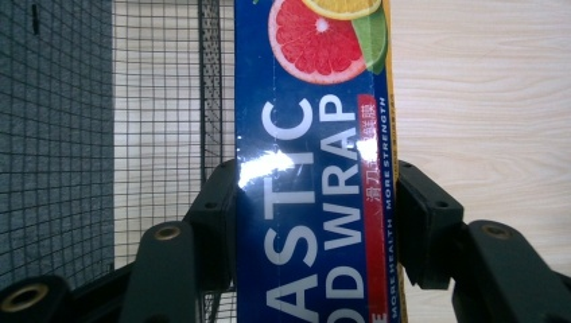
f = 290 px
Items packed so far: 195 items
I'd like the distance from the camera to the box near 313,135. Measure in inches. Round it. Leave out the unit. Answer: 3
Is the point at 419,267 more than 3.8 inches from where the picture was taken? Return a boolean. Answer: false
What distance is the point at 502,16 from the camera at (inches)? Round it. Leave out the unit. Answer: 16
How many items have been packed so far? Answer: So far, 195 items have been packed.
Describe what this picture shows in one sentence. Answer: A black gripper is around a blue box of plastic food wrap with citrus fruit printed on it, with black wire mesh on the left and a pale wood-look surface on the right.
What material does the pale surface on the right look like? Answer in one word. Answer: Wood
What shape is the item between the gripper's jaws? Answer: A long rectangular box
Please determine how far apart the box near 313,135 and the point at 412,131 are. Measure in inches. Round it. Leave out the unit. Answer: 14
